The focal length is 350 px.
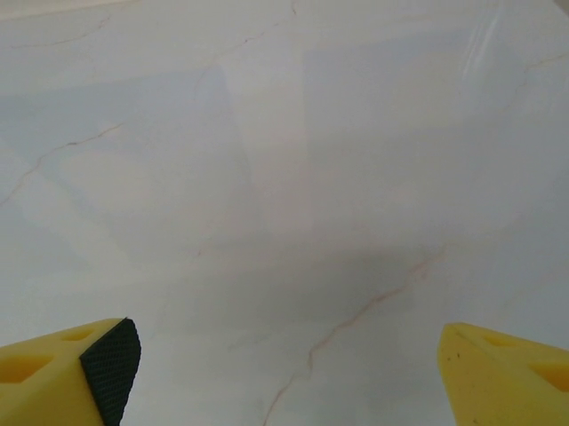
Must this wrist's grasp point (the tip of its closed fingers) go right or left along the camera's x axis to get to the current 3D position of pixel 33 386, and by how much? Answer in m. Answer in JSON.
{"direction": "left", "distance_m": 0.045}

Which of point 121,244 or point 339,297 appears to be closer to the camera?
point 339,297

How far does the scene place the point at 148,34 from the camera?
0.374 m

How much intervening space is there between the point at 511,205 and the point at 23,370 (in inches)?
9.81

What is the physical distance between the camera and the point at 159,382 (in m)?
0.184

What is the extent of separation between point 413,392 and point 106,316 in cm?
17.6

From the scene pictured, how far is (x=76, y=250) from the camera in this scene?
23.4 cm

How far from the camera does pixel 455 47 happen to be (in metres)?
0.307

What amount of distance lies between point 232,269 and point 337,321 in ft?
0.229

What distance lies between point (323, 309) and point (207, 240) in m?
0.086

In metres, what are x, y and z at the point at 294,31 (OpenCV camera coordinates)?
(0.012, -0.182, 0.348)

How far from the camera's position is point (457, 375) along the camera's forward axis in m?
0.085

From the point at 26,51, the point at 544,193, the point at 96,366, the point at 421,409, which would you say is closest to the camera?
the point at 96,366

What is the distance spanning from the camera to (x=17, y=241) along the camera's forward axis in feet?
0.798

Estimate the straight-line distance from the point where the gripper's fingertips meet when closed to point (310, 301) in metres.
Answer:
0.108

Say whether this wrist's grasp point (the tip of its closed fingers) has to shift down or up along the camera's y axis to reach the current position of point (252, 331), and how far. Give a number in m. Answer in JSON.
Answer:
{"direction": "down", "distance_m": 0.032}

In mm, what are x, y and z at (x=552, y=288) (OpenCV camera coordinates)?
(147, 41, 189)

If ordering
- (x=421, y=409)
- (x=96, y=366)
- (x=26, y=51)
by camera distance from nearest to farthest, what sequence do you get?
(x=96, y=366) < (x=421, y=409) < (x=26, y=51)

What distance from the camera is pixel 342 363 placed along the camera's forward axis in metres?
0.180

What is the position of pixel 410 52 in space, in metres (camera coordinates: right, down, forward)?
(0.114, -0.144, 0.310)

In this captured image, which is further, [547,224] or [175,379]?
[547,224]

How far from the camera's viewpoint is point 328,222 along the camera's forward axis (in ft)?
0.741

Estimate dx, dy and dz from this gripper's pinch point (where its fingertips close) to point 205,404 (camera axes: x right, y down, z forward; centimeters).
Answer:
(-4.1, 6.4, 8.3)

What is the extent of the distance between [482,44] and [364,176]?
18.3cm

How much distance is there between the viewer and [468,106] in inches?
10.52

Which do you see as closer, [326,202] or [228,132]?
[326,202]
